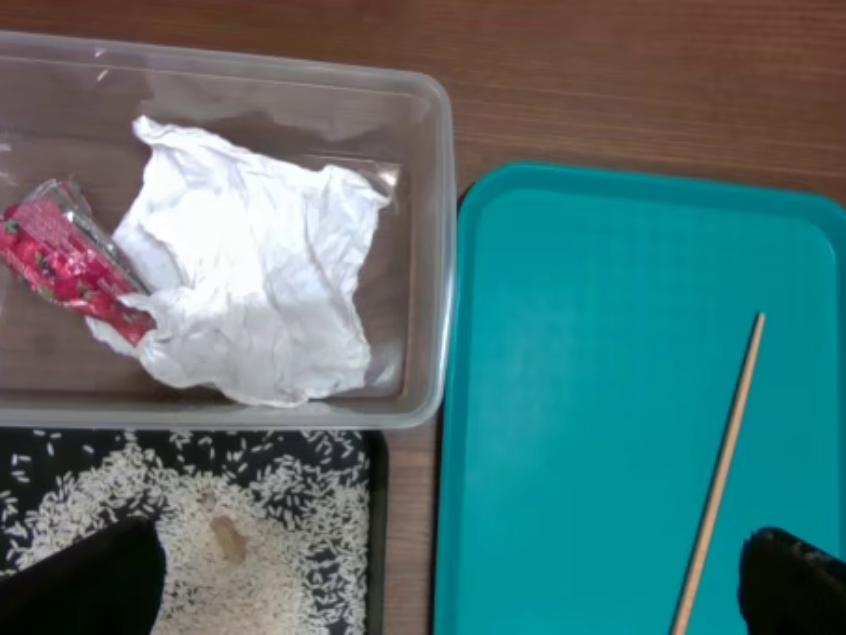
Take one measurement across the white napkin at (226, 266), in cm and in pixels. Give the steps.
True span ≈ 14.7 cm
Opposite edges: (116, 241), (352, 296)
Span in the image = √((352 − 116)² + (296 − 241)²) = 242 px
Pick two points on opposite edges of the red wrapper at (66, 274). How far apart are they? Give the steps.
True span ≈ 4.8 cm
Opposite edges: (38, 293), (111, 244)
Span in the image = √((111 − 38)² + (293 − 244)²) = 88 px
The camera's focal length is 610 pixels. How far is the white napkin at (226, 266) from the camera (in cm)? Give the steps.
Depth = focal length × true span / span in the image = 610 × 14.7 / 242 = 37.1 cm
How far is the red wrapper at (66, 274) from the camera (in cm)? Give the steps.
Depth = focal length × true span / span in the image = 610 × 4.8 / 88 = 33.3 cm
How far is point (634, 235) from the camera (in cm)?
43.2
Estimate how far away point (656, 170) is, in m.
0.441
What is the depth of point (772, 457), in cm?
42.9
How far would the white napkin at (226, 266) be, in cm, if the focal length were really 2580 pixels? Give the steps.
Depth = focal length × true span / span in the image = 2580 × 14.7 / 242 = 156.7 cm
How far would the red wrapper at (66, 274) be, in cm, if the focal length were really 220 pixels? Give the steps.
Depth = focal length × true span / span in the image = 220 × 4.8 / 88 = 12.0 cm
